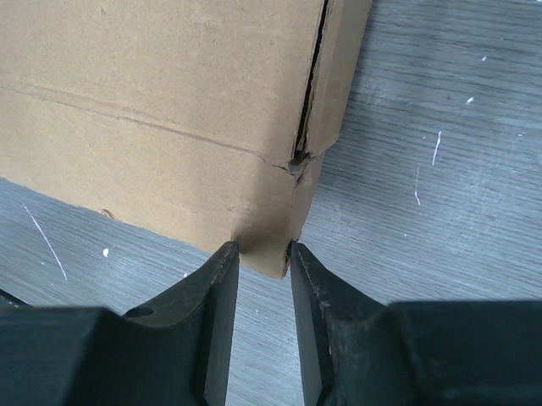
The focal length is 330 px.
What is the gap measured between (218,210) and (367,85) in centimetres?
9.6

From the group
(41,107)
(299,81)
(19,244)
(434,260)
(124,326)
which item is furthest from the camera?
(19,244)

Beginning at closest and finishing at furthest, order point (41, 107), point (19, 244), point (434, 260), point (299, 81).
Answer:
point (299, 81) < point (41, 107) < point (434, 260) < point (19, 244)

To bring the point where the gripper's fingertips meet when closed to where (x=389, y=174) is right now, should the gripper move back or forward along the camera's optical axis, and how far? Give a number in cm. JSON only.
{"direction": "forward", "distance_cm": 2.5}

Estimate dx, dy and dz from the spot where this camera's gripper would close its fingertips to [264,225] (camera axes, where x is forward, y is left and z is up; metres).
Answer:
(-0.011, -0.001, 0.010)

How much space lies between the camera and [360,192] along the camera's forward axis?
0.183 m

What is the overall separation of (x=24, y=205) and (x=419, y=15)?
33.6 cm

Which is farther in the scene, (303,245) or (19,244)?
(19,244)

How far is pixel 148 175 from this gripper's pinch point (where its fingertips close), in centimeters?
6.0

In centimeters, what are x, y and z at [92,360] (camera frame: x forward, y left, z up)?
(3.4, 1.8, -1.6)

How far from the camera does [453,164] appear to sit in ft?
0.528

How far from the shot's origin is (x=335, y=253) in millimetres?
200

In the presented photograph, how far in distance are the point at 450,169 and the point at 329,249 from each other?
0.258ft

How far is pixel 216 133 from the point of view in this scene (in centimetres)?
13.0

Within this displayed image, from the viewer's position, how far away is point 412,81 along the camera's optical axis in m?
0.156

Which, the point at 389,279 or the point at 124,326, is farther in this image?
the point at 389,279

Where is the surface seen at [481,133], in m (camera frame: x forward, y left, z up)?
(0.153, -0.100, 0.034)

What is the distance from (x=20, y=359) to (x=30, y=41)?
0.170 metres

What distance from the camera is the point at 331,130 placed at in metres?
0.150

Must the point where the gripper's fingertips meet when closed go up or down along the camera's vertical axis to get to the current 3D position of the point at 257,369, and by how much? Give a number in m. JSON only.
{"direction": "down", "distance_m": 0.109}

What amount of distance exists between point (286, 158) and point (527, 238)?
0.424 ft

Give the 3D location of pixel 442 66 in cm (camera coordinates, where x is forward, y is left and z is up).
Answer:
(15.0, -8.0, 6.4)

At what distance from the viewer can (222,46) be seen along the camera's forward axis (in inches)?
4.60

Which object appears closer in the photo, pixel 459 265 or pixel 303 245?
pixel 303 245

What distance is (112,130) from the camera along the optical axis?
14.8cm

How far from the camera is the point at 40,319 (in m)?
0.034
